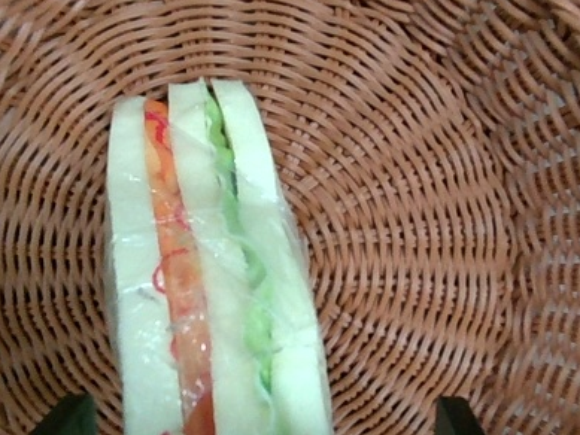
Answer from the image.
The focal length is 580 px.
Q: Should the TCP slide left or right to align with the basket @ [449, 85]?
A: right
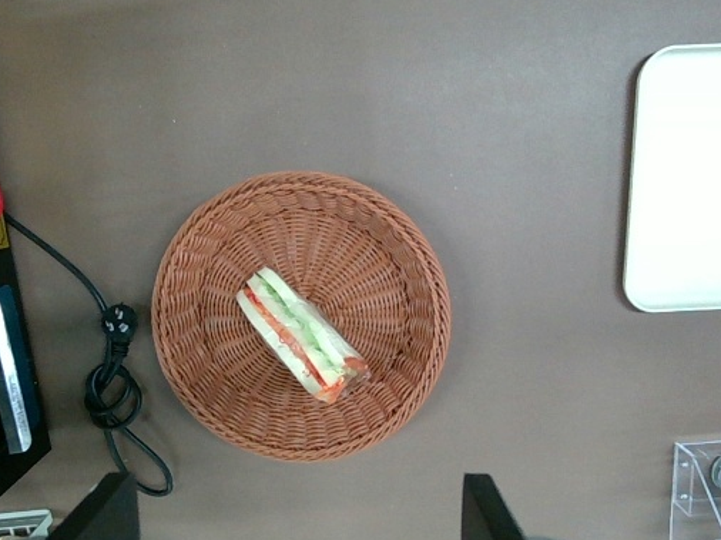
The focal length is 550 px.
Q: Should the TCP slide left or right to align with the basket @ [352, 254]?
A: right
